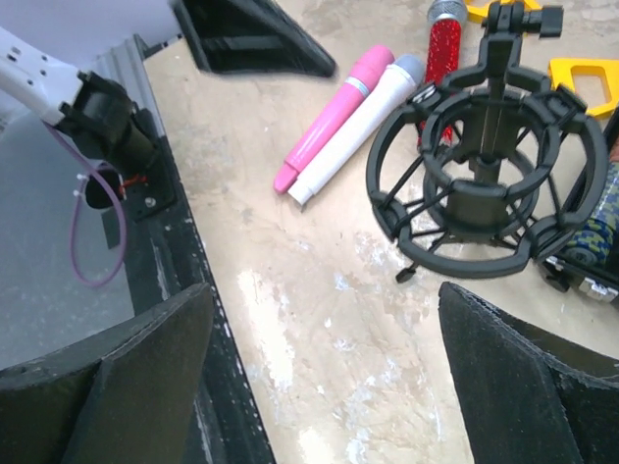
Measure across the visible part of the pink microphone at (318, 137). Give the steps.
Actual span: about 23.5 cm
Endpoints: (278, 193), (385, 47)
Apparent span = sqrt((385 - 278)^2 + (193 - 47)^2) = 181 px
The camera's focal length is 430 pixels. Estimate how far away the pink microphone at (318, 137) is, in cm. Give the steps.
Distance from the camera = focal length * actual span / apparent span = 430 * 23.5 / 181 = 55.8 cm
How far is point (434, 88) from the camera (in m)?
0.197
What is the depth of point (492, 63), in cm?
19.7
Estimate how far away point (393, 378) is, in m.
0.429
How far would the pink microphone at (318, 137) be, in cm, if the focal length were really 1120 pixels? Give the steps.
Distance from the camera = focal length * actual span / apparent span = 1120 * 23.5 / 181 = 145.4 cm
